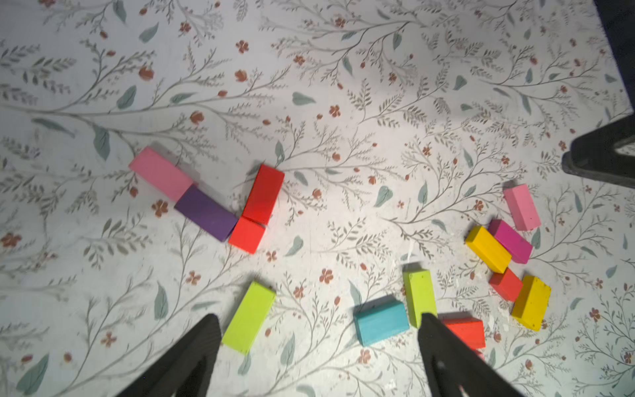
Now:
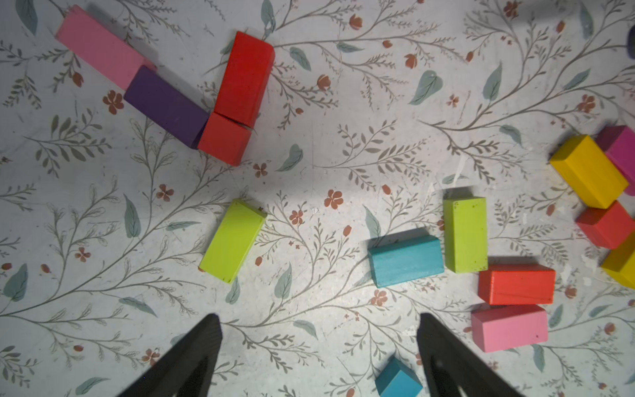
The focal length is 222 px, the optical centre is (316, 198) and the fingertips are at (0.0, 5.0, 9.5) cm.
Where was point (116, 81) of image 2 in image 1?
[169, 195]
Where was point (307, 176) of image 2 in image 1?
[306, 259]
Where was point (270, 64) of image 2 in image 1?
[281, 182]
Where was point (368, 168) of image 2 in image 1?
[350, 251]
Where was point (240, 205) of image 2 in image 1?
[256, 285]
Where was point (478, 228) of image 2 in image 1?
[427, 293]
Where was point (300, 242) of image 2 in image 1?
[301, 313]
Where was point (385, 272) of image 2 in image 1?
[367, 333]
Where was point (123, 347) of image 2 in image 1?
out of view
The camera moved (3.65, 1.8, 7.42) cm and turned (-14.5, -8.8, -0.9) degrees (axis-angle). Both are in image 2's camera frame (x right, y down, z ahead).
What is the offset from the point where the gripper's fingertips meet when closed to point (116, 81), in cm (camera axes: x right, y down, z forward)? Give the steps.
Match in image 1: (169, 195)
Lens distortion: small
Corrected for the turn = (169, 195) rotated by (14.5, 8.8, 0.9) degrees = (210, 138)
Disparity in x = 210 - 116 = 94 px
Pixels from centre = 210 - 316 = -106 px
Depth = (focal length * move right - pixels from centre * move ahead) / disparity = (222 * 3.65 - (-106) * 7.42) / 94 = (810.3 - (-786.52)) / 94 = 1596.82 / 94 = 17.0 cm
Right of the camera: about -15.4 cm
Down from the camera: about -8.4 cm
From the fingertips = (right, down, depth) - fingertips = (-15.4, -8.4, 17.0) - (0.0, 5.0, 9.5) = (-15.4, -13.4, 7.5) cm
Between the fingers? no
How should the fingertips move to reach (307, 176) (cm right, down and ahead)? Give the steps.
Match in image 1: (306, 259)
Lens distortion: small
Corrected for the turn = (306, 259) rotated by (14.5, 8.8, 0.9) degrees = (340, 201)
Disparity in x = 340 - 307 = 33 px
Pixels from centre = 340 - 316 = 24 px
Depth = (focal length * move right - pixels from centre * move ahead) / disparity = (222 * 3.65 - 24 * 7.42) / 33 = (810.3 - 178.08) / 33 = 632.22 / 33 = 19.2 cm
Right of the camera: about -0.9 cm
Down from the camera: about -1.8 cm
From the fingertips = (right, down, depth) - fingertips = (-0.9, -1.8, 19.2) - (0.0, 5.0, 9.5) = (-0.9, -6.8, 9.7) cm
Between the fingers? no
